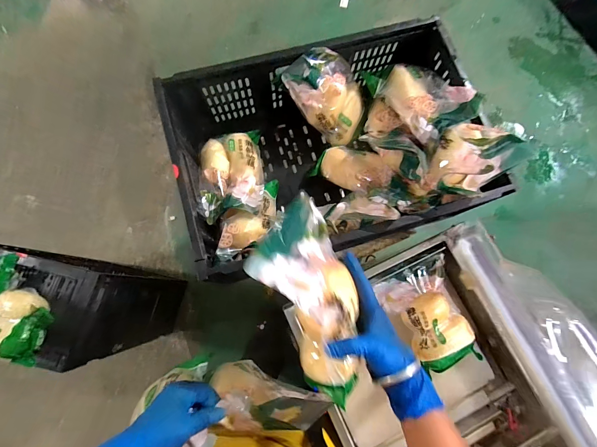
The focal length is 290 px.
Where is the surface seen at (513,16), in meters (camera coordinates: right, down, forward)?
(1.249, -1.203, 1.691)

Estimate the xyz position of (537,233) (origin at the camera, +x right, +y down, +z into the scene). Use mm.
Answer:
(985, 42, 1201)

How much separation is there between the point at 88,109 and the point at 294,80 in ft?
4.48

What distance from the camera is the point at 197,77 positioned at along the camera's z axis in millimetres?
571

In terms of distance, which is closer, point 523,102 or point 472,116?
point 472,116

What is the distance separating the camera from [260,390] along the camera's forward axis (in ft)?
1.54

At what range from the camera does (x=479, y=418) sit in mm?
631

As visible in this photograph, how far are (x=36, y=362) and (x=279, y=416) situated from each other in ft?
1.88

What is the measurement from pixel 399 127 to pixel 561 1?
213.1cm

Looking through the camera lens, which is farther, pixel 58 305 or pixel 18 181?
pixel 18 181

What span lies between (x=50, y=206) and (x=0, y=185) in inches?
11.18

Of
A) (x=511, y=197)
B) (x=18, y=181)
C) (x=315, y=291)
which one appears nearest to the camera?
(x=315, y=291)

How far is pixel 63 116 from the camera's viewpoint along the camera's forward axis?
1.47m

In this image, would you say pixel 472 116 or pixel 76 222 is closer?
pixel 472 116

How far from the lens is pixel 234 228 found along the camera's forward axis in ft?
1.89

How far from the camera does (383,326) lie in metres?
0.36

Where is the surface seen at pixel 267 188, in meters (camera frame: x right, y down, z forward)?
(-0.077, -0.087, 0.715)

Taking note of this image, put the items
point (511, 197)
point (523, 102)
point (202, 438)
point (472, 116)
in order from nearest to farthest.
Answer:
point (202, 438) < point (472, 116) < point (511, 197) < point (523, 102)

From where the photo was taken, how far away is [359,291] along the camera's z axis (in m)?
0.38

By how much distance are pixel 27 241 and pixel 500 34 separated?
256.4 centimetres

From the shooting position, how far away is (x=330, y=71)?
0.65 metres

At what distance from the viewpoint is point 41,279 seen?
69.1cm

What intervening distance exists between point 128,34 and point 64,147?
71.8 cm
